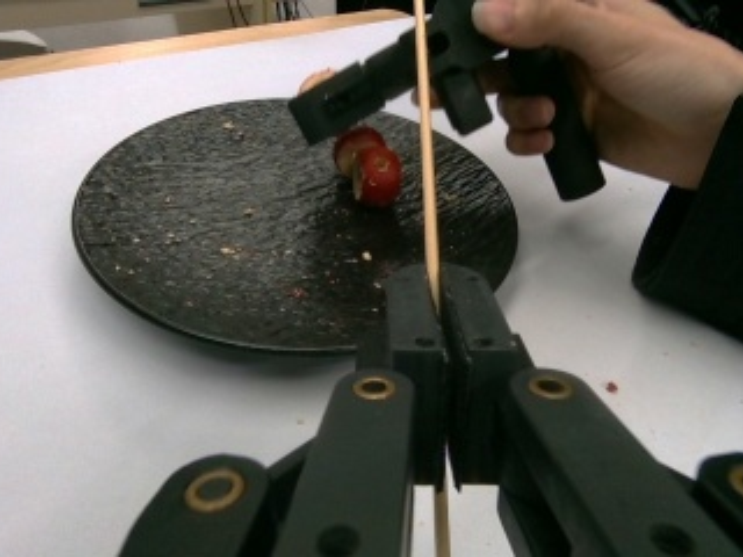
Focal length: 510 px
from the camera's view, the round black plate located at (231,244) is, relative to the cored red fruit located at (374,158), on the left.
The way the round black plate located at (231,244) must go, vertically in the frame, to land at the cored red fruit located at (374,158) is up.
